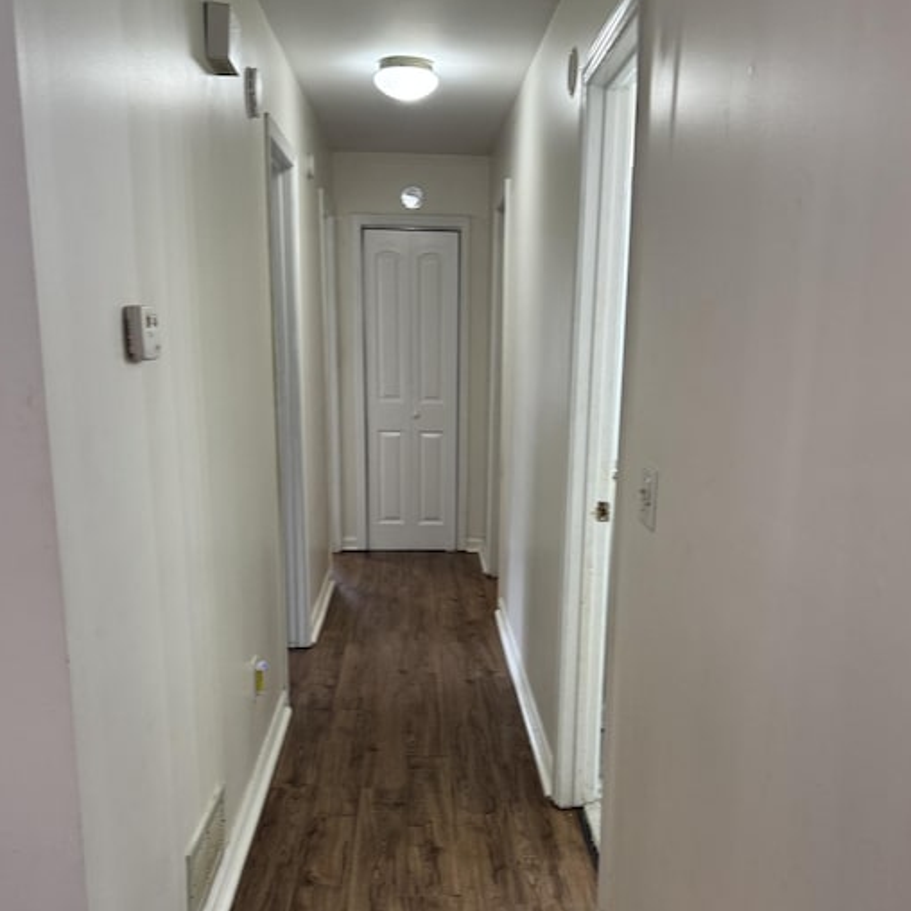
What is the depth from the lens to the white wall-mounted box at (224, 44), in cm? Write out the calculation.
Edges: (219, 1), (223, 77)
True span parallel to the image plane ≈ 17.4 cm
Span in the image = √((223 − 219)² + (77 − 1)²) = 76 px
Focal length ≈ 1000 px
Depth = focal length × true span / span in the image = 1000 × 17.4 / 76 = 228.9 cm
